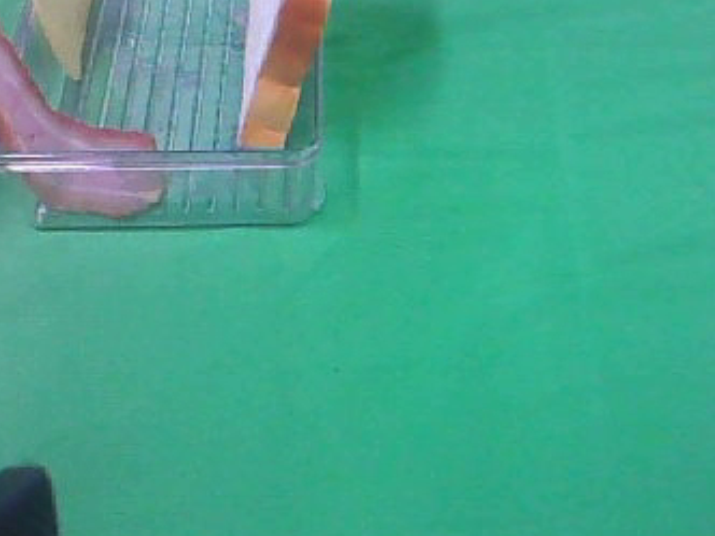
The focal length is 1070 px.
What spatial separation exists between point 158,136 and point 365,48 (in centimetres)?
11.4

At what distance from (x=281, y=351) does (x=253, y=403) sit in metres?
0.025

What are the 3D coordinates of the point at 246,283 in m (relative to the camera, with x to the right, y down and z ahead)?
(-0.045, 0.006, 0.444)

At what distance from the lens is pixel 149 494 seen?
0.386 meters

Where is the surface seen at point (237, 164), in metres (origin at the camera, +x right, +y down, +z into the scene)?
(-0.049, -0.043, 0.445)

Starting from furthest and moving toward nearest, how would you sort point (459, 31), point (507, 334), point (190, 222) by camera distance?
point (459, 31) → point (190, 222) → point (507, 334)

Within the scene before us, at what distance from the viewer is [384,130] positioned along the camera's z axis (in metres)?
0.500

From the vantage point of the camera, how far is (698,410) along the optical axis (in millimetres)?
404

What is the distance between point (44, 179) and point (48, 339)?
71 mm

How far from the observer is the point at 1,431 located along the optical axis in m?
0.403

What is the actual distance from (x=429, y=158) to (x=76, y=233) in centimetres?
15.8

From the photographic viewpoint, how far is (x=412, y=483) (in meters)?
0.387

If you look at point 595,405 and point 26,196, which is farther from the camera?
point 26,196

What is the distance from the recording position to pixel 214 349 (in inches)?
16.69

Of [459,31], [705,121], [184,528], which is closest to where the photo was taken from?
[184,528]

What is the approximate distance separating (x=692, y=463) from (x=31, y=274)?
0.270 meters

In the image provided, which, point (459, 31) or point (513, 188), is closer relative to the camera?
point (513, 188)

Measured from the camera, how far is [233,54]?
532 mm

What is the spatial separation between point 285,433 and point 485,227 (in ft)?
0.425

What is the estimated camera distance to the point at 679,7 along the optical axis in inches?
21.83

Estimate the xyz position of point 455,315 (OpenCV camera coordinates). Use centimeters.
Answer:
(4.0, 1.9, 43.3)

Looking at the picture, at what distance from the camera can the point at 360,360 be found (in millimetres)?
420

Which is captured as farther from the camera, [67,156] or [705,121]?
[705,121]
